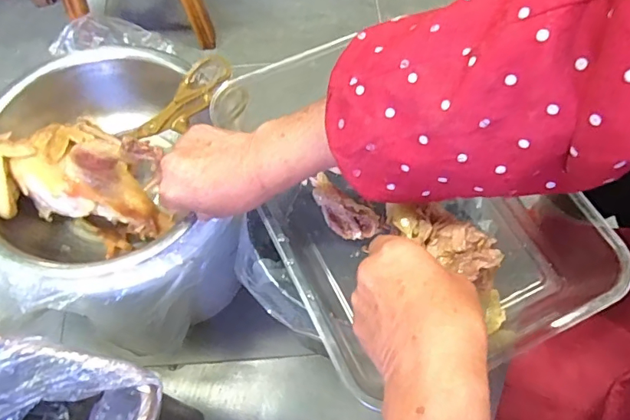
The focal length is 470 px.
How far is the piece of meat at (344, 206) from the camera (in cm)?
46.7
